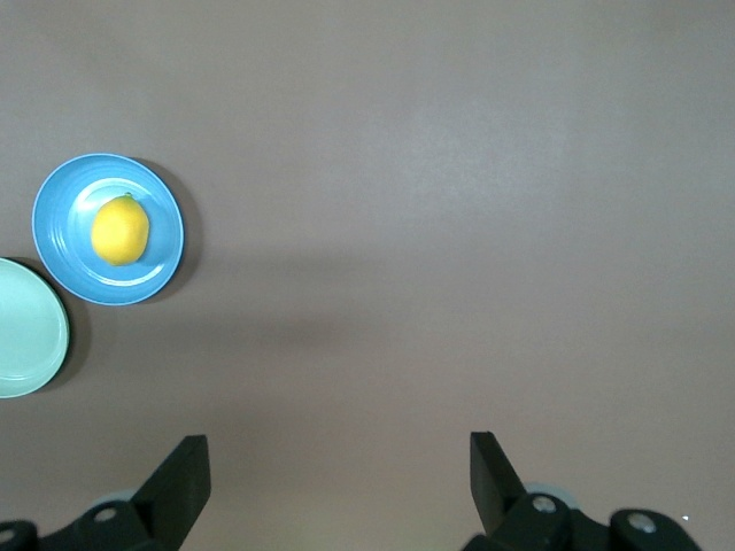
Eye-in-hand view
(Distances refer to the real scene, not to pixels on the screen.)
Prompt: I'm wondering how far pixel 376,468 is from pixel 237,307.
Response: about 31.0 centimetres

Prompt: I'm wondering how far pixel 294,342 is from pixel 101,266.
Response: about 28.1 centimetres

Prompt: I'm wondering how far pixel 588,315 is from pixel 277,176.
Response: about 45.9 centimetres

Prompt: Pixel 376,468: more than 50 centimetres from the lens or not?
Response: yes

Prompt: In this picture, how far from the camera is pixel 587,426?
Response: about 63.1 centimetres

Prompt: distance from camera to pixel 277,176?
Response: about 58.2 centimetres

